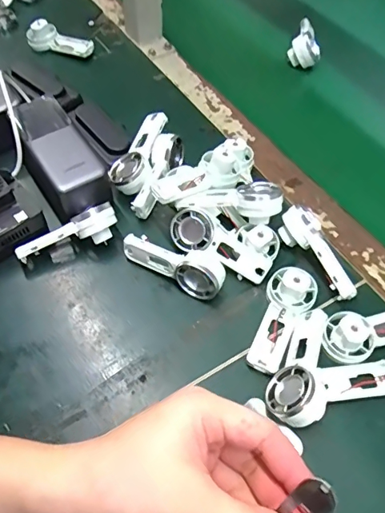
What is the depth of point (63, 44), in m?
0.574
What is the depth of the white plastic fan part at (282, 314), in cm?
36.8
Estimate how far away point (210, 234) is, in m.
0.395
